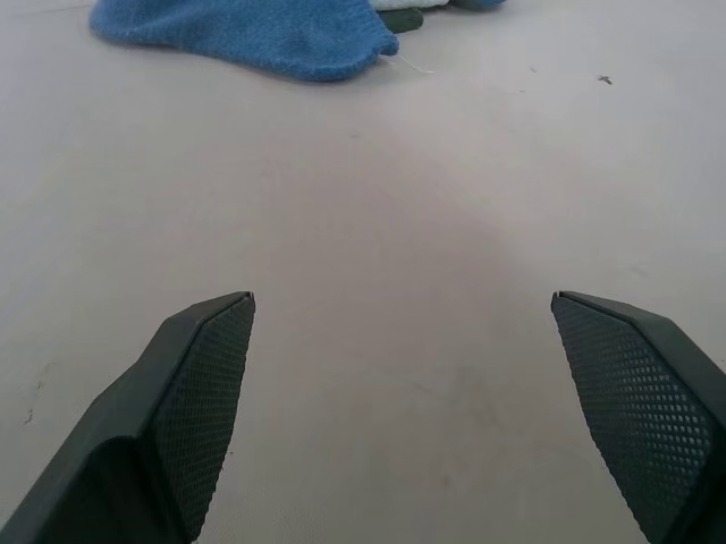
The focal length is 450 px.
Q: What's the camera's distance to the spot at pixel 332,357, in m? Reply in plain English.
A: About 0.122 m.
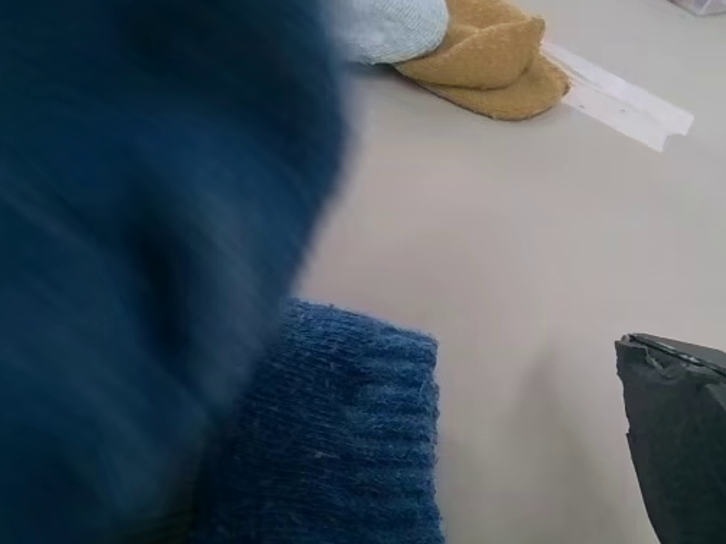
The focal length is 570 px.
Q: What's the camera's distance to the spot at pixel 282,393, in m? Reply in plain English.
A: About 0.088 m.
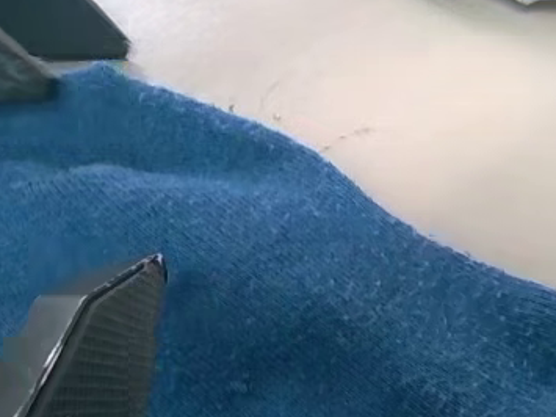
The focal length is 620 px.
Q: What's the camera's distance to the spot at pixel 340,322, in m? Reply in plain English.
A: About 0.116 m.
